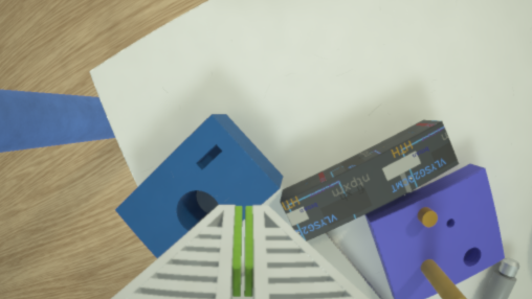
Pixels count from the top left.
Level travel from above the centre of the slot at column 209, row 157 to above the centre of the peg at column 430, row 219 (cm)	14.7
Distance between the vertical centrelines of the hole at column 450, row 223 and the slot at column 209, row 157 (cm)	17.0
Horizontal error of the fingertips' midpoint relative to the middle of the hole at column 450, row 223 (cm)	13.2
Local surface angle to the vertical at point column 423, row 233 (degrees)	90
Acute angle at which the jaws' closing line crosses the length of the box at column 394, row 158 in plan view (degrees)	27
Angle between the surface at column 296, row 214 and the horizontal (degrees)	0
